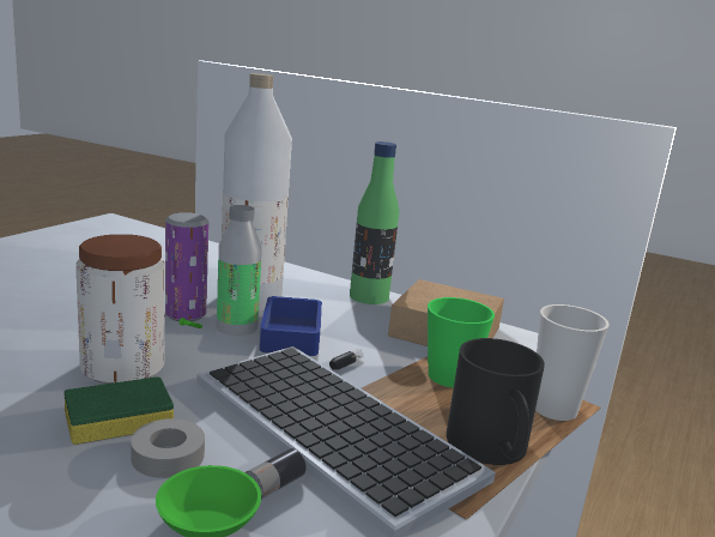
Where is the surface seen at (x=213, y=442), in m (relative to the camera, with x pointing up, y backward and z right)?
(-0.164, -0.652, -0.135)

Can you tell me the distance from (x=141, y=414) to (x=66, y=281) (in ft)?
1.385

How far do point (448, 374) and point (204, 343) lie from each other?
29.7 cm

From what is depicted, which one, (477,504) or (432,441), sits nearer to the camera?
(477,504)

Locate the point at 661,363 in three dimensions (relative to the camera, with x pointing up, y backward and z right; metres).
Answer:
(-0.339, -2.461, 1.081)

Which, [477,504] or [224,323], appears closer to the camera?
[477,504]

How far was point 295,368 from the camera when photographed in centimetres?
76.9

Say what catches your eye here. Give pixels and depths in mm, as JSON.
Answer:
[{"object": "jar", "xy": [120, 307], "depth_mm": 700}, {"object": "tray", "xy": [291, 319], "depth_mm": 931}, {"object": "plug", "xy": [345, 358], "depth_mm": 815}]

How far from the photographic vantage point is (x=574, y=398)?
2.427 feet

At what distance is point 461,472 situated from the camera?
0.614 metres

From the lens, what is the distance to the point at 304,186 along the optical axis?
4.613 feet

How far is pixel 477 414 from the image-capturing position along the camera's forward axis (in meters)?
0.649

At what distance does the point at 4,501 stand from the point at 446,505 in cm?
35.7

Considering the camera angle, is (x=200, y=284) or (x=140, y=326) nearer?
(x=140, y=326)

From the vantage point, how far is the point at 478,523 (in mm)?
579

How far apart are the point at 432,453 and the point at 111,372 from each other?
34.1cm

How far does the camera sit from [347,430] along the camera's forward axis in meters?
0.664

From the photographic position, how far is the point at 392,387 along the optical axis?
78.4cm
